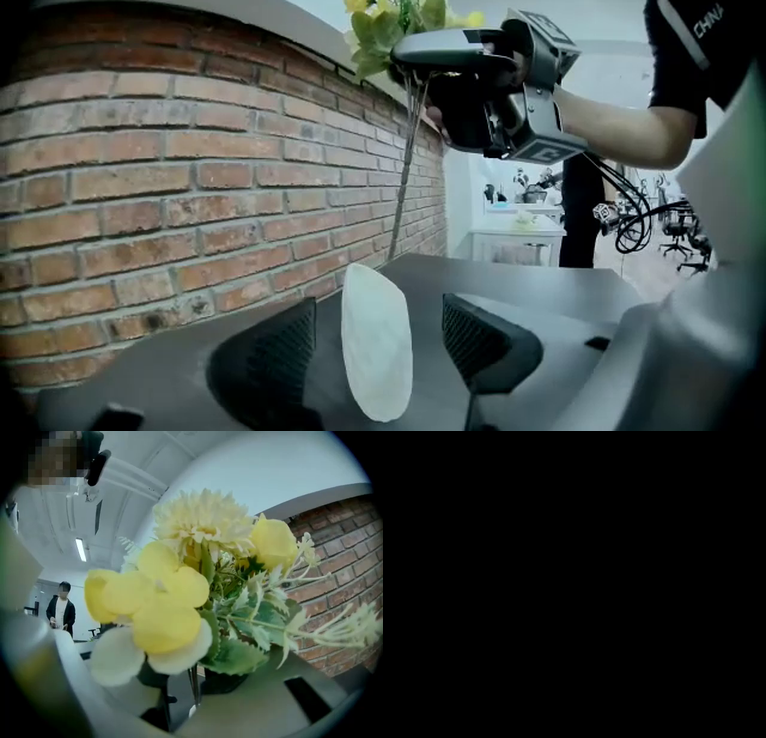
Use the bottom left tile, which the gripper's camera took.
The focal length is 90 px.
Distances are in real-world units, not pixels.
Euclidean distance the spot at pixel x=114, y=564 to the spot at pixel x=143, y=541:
310 cm.
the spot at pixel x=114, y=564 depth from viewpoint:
297 cm.
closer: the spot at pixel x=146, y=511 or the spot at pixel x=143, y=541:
The spot at pixel x=143, y=541.
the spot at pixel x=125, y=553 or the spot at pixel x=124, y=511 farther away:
The spot at pixel x=125, y=553.
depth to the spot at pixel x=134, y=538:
183 cm.
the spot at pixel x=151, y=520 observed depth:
106 cm.
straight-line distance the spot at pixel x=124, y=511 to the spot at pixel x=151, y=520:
103 cm.
